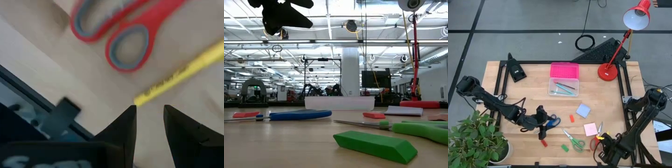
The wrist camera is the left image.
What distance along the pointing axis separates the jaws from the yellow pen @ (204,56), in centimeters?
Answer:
It's 4.2 cm.
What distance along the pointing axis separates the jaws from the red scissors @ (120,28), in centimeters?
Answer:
It's 4.4 cm.
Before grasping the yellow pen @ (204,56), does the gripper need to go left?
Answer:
Nope.
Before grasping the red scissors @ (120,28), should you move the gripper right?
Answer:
Nope.
